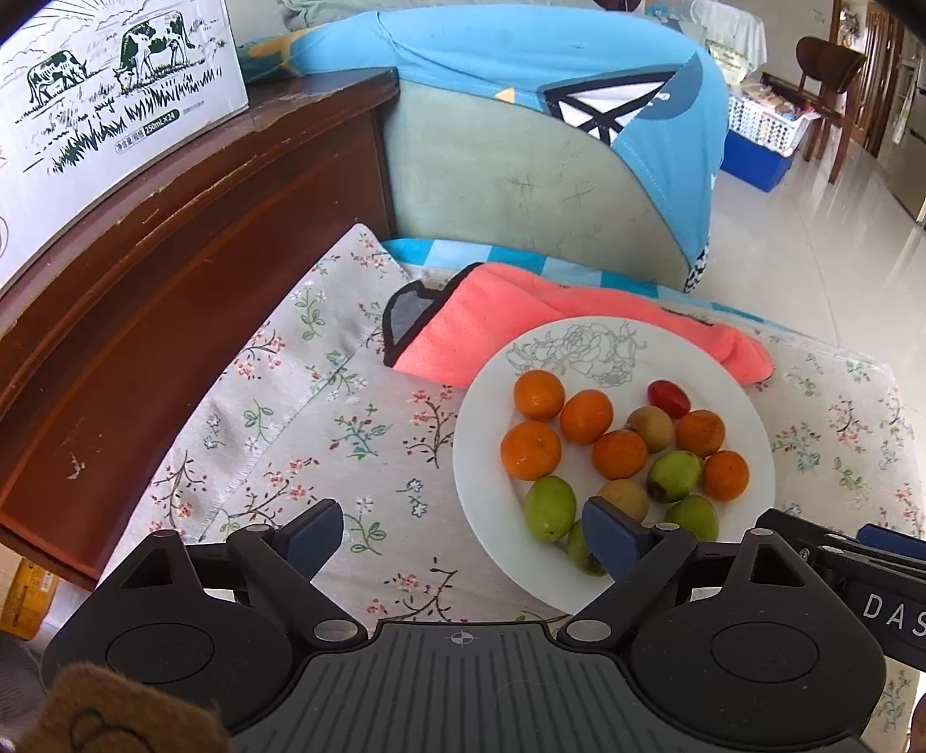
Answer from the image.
(1) Splitting the photo down the middle, which half would be safe to throw away if the part of the floral cloth at column 307, row 416 is needed, left or right?
Solution: right
(2) If air were blown at the floral cloth at column 307, row 416 from the photo's middle outward, which way would the floral cloth at column 307, row 416 be pushed, left or right?
Solution: left
